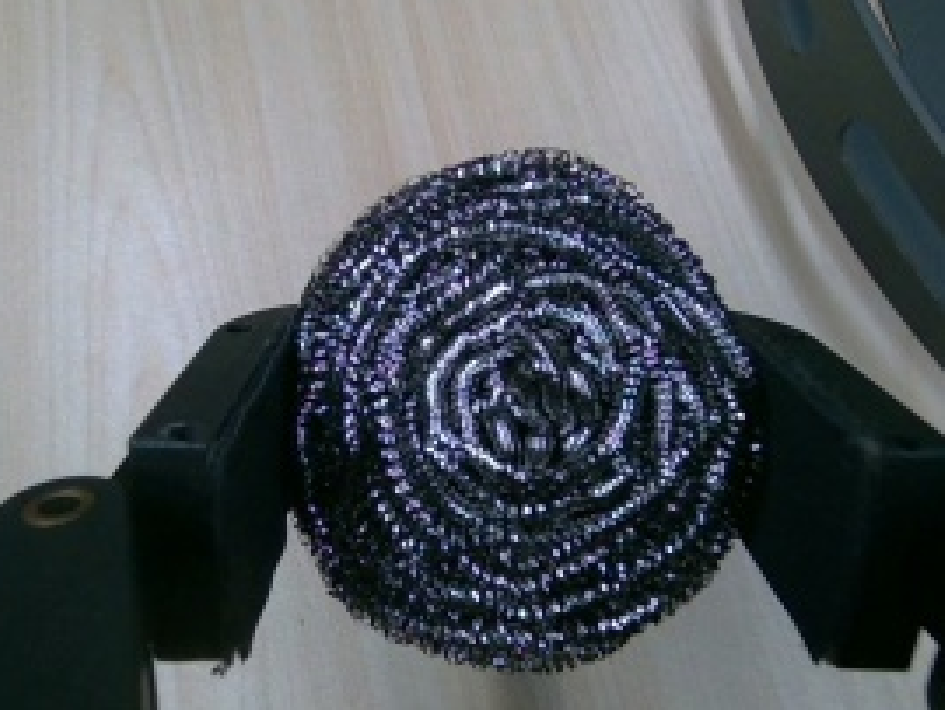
[request] How much jaw opening does the round steel-wool scourer located at <530, 445> require (centimetres)? Roughly is fine. Don't use digits.
[reply] four centimetres
